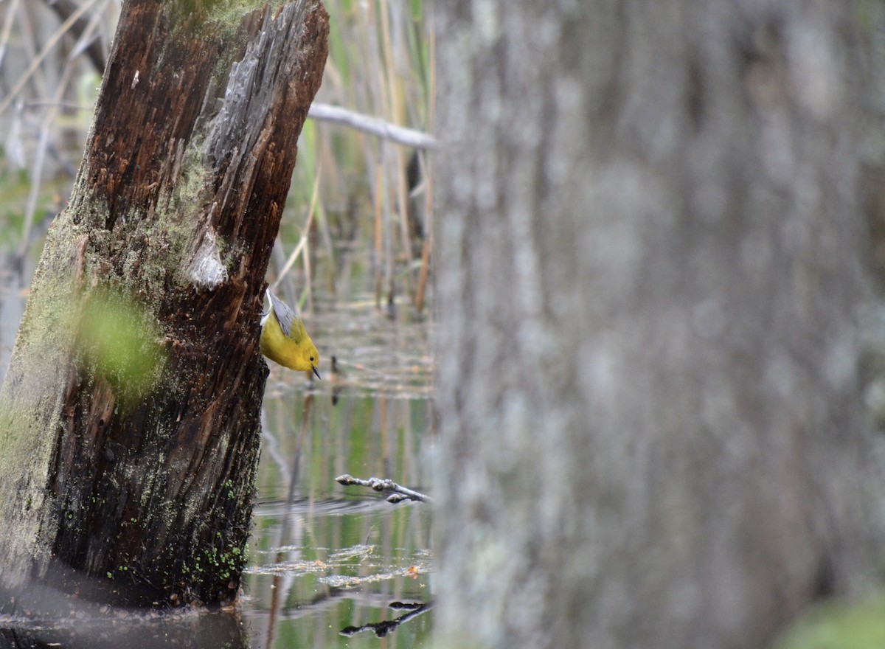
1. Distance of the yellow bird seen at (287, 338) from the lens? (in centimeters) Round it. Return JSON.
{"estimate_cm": 219}
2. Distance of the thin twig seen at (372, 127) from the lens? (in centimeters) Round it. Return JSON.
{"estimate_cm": 258}
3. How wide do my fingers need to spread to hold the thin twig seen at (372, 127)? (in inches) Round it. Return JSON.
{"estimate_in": 1}
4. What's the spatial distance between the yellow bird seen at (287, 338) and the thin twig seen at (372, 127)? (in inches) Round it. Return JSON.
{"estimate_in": 20}
